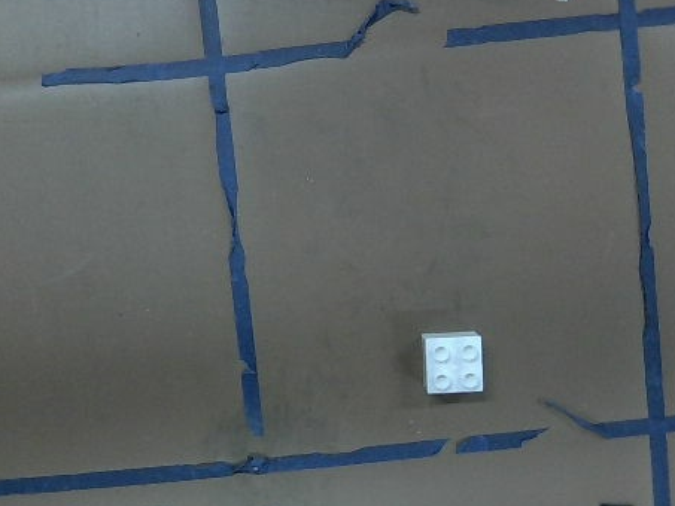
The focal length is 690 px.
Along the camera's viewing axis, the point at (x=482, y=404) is 408mm out.
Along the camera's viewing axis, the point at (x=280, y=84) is 404mm out.
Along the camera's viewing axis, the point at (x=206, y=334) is 409mm out.
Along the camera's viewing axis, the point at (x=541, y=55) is 403mm out.
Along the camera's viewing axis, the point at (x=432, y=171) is 405mm out.
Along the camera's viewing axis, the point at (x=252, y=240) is 407mm out.
